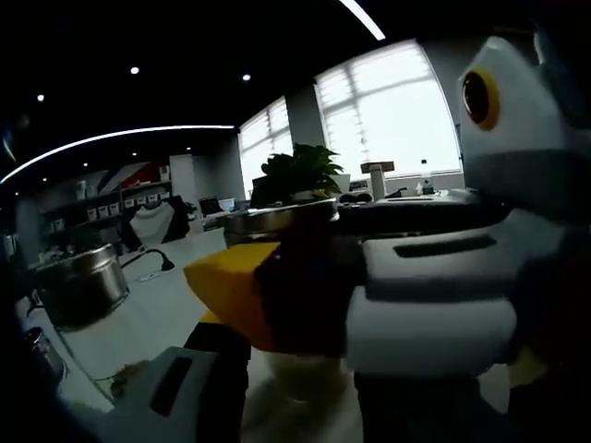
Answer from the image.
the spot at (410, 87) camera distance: 163 cm
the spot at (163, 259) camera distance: 39 cm
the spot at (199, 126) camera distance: 310 cm
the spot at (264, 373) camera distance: 11 cm
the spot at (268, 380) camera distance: 10 cm
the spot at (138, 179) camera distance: 347 cm
